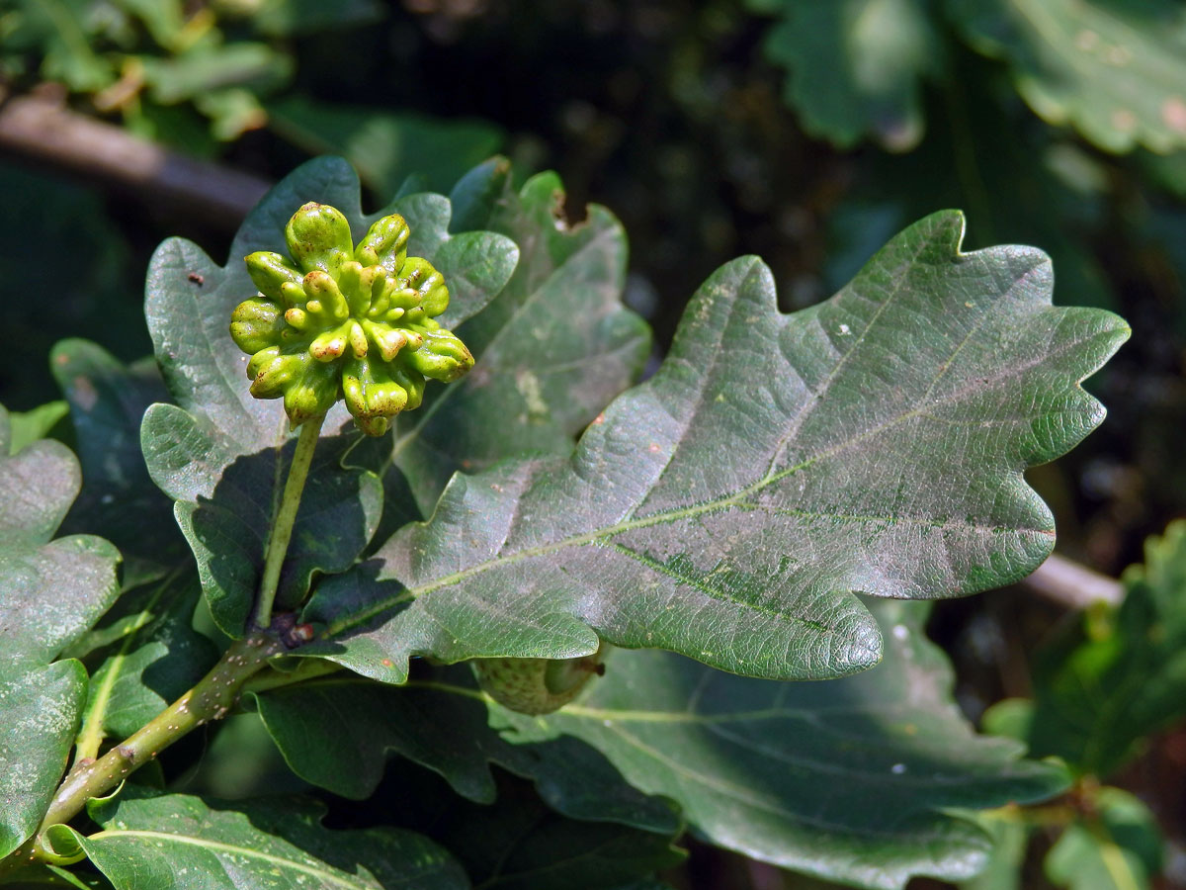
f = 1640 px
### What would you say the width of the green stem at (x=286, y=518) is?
Around 2 mm

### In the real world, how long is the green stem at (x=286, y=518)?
Around 24 mm

